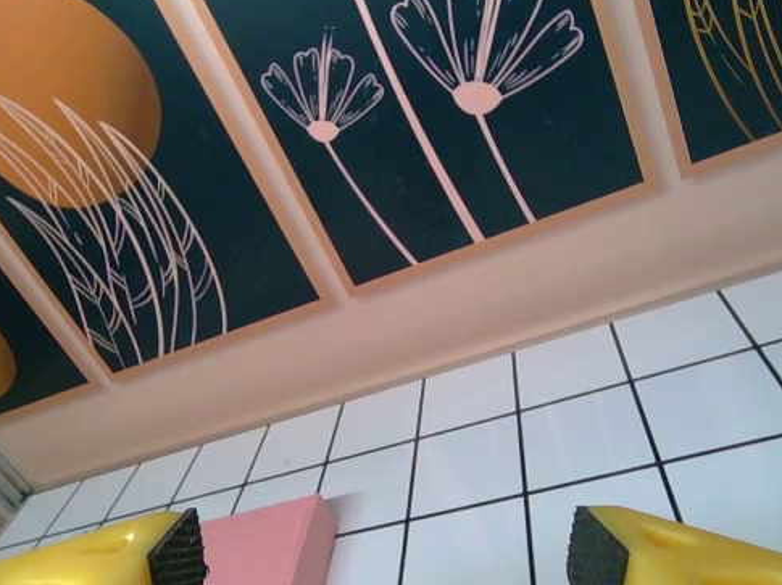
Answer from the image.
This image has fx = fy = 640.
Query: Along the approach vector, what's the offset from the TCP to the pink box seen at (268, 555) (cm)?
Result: Close to 29.0 centimetres.
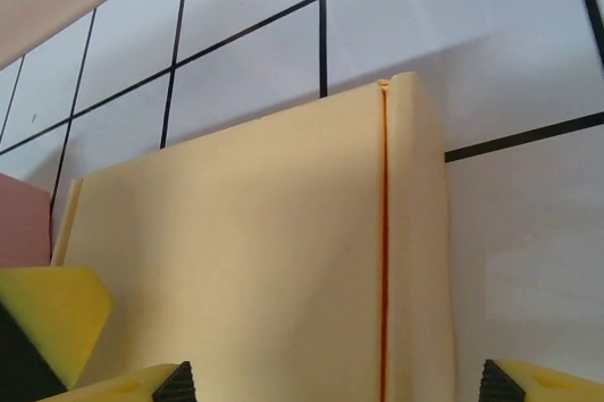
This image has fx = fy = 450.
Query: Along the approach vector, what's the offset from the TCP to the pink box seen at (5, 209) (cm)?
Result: Close to 15.7 centimetres.
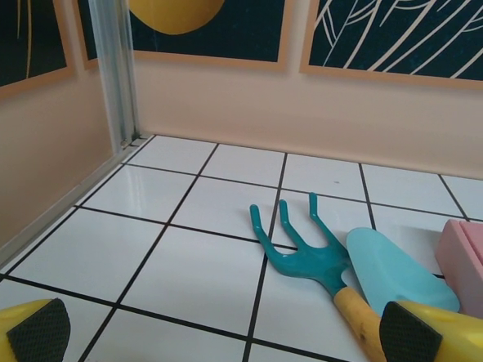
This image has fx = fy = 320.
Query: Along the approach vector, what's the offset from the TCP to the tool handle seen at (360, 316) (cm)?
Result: Close to 9.2 centimetres.
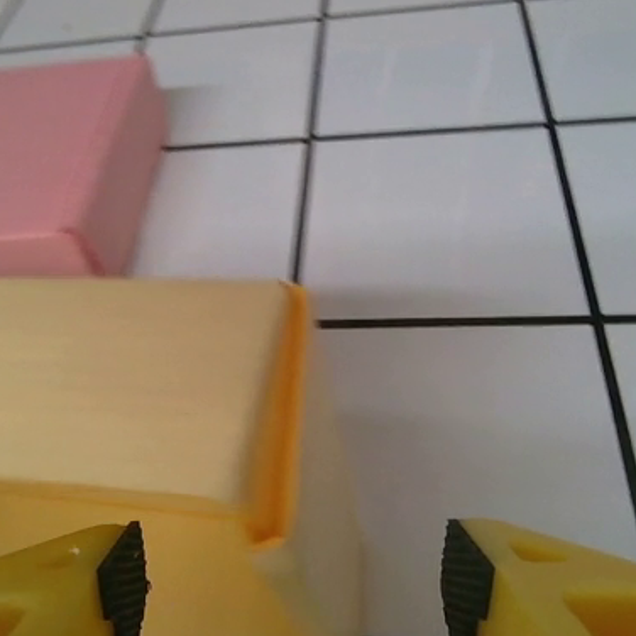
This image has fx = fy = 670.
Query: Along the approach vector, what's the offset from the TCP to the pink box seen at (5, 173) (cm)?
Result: Close to 17.1 centimetres.
